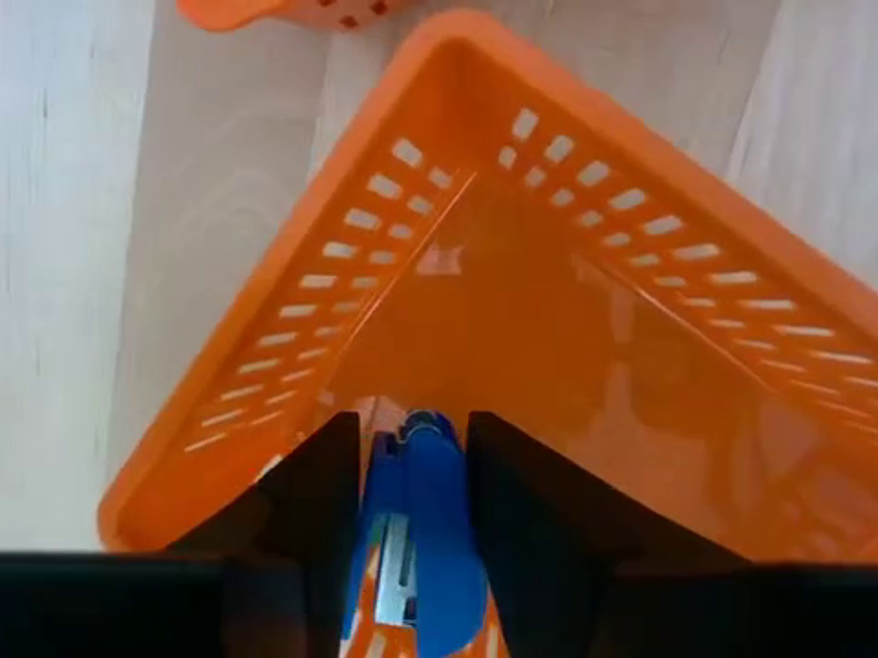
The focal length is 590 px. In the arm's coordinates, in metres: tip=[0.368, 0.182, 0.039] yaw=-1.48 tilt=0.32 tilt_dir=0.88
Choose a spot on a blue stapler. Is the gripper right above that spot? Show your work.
Blue stapler: pixel (416, 530)
Going straight down, the gripper lands at: (411, 438)
Offset right in the picture ~ 0.004 m
Offset up in the picture ~ -0.009 m
Picture right, in the arm's axes = (cos(yaw), sin(yaw)) = (cos(-1.48), sin(-1.48)) = (0.091, -0.996)
Picture up, in the arm's axes = (-sin(yaw), cos(yaw)) = (0.996, 0.091)
Move = offset right * picture right + offset up * picture up = 0.004 * (0.091, -0.996) + (-0.009) * (0.996, 0.091) = (-0.009, -0.005) m
Goal = tip + move = (0.368, 0.182) + (-0.009, -0.005) = (0.359, 0.177) m
Length of the move = sqrt((-0.009)**2 + (-0.005)**2) = 0.010 m
Lined up (within 0.02 m)? 0.010 < 0.02, so yes
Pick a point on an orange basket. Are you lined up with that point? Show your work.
Orange basket: pixel (589, 329)
Going straight down, the gripper lands at: (411, 438)
Offset right in the picture ~ 0.037 m
Offset up in the picture ~ 0.016 m
Picture right, in the arm's axes = (cos(yaw), sin(yaw)) = (cos(-1.48), sin(-1.48)) = (0.091, -0.996)
Picture up, in the arm's axes = (-sin(yaw), cos(yaw)) = (0.996, 0.091)
Move = offset right * picture right + offset up * picture up = 0.037 * (0.091, -0.996) + 0.016 * (0.996, 0.091) = (0.019, -0.035) m
Goal = tip + move = (0.368, 0.182) + (0.019, -0.035) = (0.387, 0.147) m
Length of the move = sqrt(0.019**2 + (-0.035)**2) = 0.040 m
Lined up (within 0.02 m)? 0.040 >= 0.02, so no
